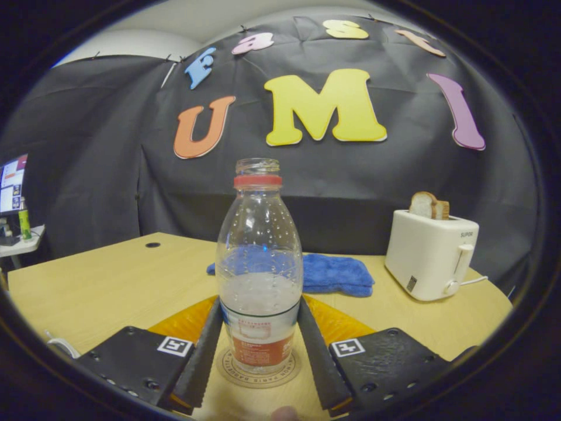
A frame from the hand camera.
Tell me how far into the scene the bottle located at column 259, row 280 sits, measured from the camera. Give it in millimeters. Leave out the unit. 96
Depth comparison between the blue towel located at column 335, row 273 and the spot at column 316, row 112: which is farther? spot at column 316, row 112
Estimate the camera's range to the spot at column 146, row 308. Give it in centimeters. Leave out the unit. 21.1
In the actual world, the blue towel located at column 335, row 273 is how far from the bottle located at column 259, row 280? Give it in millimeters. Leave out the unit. 317
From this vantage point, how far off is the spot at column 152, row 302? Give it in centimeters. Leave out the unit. 23.4
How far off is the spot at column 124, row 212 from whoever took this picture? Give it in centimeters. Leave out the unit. 80.1
